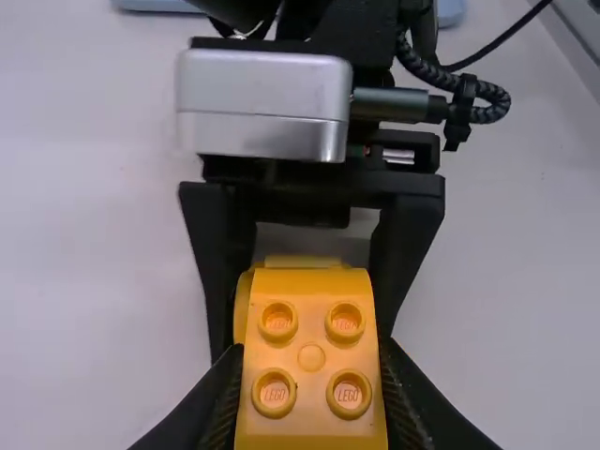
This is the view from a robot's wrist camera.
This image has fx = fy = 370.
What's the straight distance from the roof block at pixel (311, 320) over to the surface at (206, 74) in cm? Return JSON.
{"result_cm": 6.4}
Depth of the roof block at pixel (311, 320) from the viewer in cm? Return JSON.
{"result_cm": 9.0}
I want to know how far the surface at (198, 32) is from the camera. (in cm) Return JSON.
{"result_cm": 36.2}
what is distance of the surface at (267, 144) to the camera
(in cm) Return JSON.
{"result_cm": 9.1}
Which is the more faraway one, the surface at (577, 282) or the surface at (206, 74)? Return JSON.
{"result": "surface at (577, 282)"}
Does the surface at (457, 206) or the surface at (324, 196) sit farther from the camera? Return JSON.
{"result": "surface at (457, 206)"}
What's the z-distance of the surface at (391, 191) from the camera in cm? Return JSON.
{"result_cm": 13.6}
